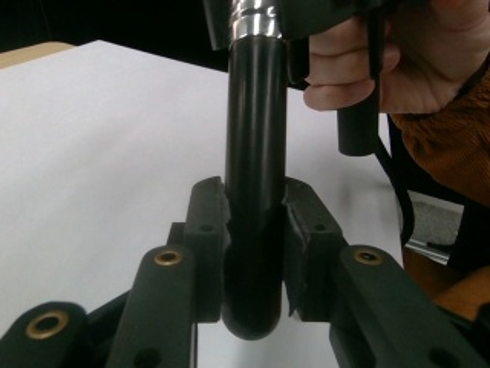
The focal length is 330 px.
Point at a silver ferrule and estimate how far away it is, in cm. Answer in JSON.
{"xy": [264, 19], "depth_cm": 8.4}
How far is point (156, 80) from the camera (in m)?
0.477
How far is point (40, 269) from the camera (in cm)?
20.0
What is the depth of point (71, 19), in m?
1.207
